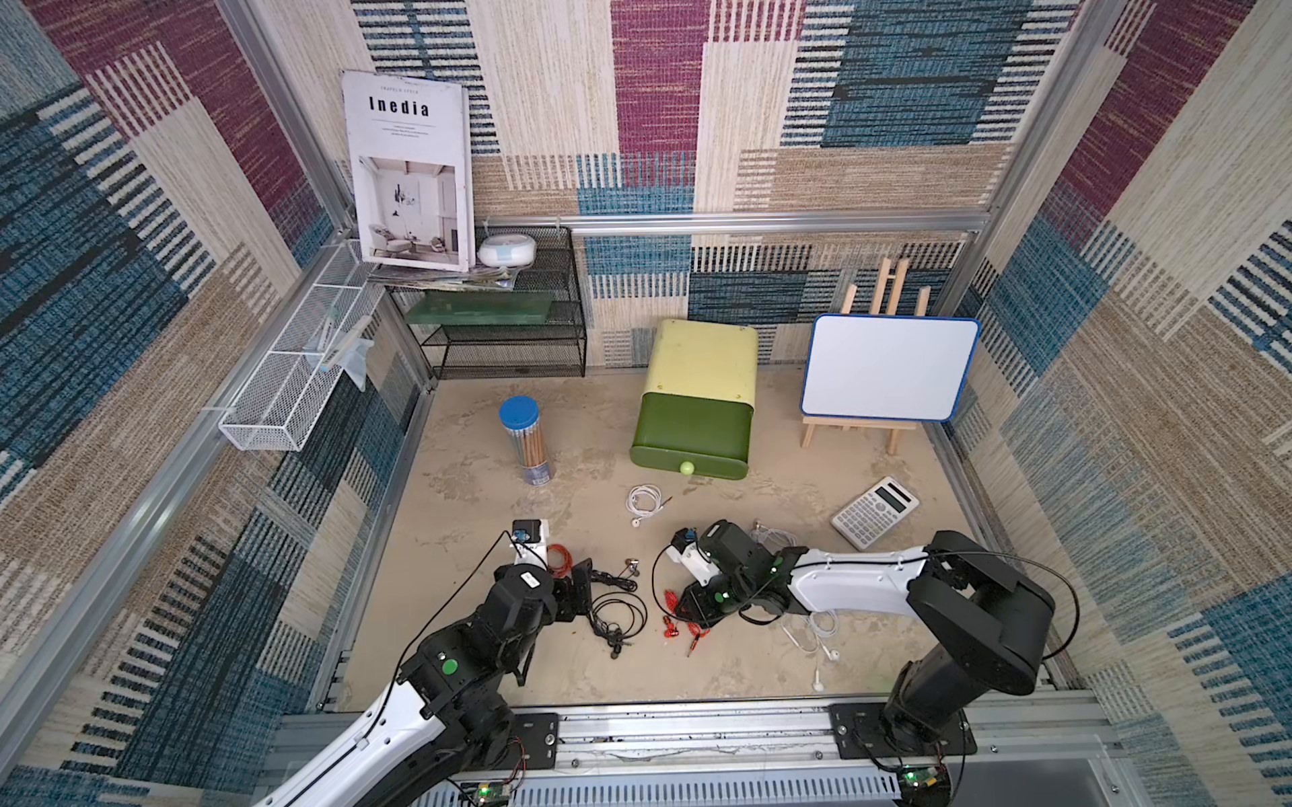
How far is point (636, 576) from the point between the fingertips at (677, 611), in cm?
9.5
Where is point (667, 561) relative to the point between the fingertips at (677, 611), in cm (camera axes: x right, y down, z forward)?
-1.9, -9.3, -3.1
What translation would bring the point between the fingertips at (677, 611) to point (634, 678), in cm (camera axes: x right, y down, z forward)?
-7.3, 9.1, -4.3
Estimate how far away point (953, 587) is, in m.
0.52
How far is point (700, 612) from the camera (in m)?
0.77
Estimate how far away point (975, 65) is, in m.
0.78
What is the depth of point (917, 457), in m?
1.06
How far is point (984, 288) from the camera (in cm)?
101.2
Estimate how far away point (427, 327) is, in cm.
115.4
